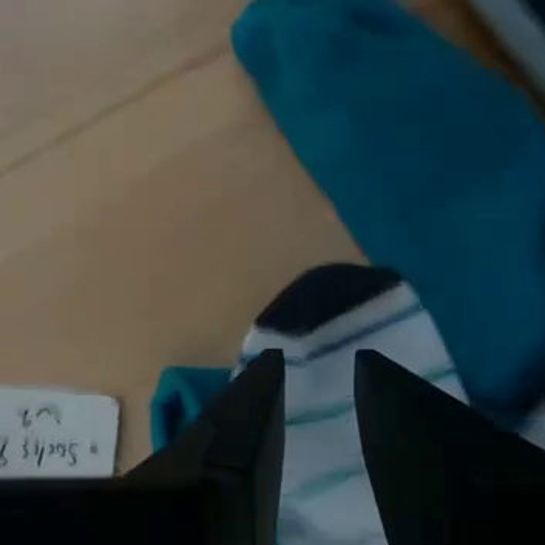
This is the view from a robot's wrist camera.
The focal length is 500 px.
Which way should I slide the crop box to centre the teal sock at x=426, y=170, left or right?
right
If someone pokes the right side of the teal sock at x=426, y=170 from the camera's perspective, does it slide closer or farther with respect to the white striped sock at x=317, y=448?
closer
Taking the top-left corner as the origin, which would have the minimum y pixel coordinate, the teal sock at x=426, y=170 or the white striped sock at x=317, y=448?
the teal sock
If this photo were mirrored by mistake, on which side of the white paper label at x=50, y=433 would the white striped sock at x=317, y=448 appear, right or left?
left
